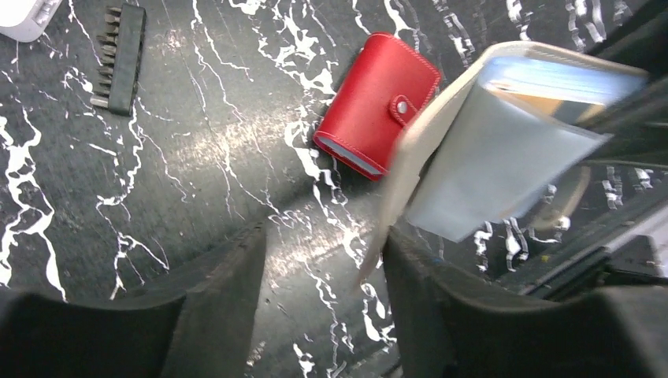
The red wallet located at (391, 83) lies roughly 17.1 cm from the fingertips.
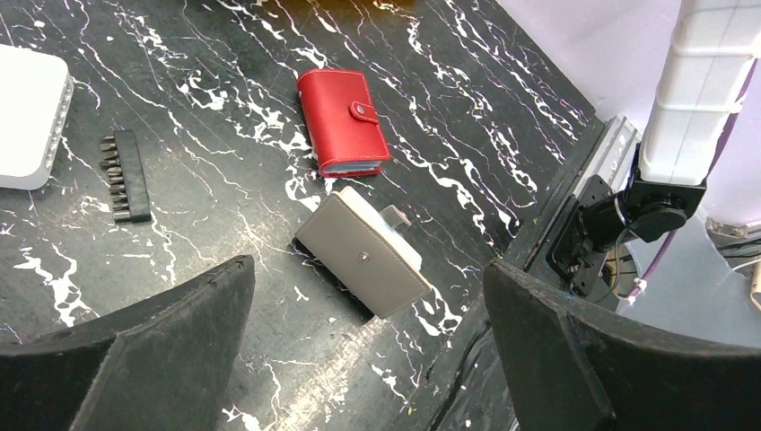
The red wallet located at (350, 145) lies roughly 23.4 cm from the fingertips.
